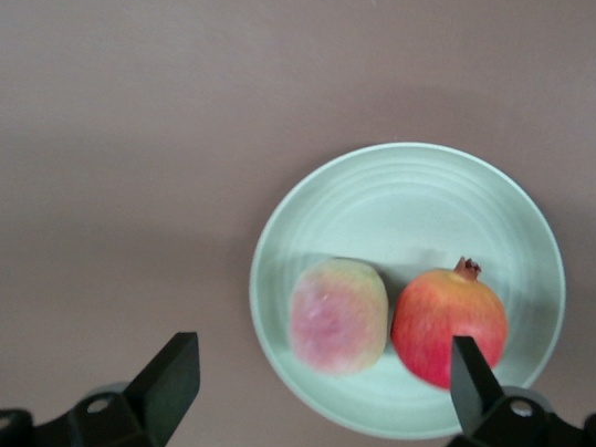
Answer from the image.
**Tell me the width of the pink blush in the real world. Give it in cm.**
The breadth of the pink blush is about 4.8 cm.

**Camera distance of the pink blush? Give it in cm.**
The depth of the pink blush is 27.6 cm.

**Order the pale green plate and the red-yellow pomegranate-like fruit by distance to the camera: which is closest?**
Weighing the pale green plate against the red-yellow pomegranate-like fruit for camera distance, the nearer is the red-yellow pomegranate-like fruit.

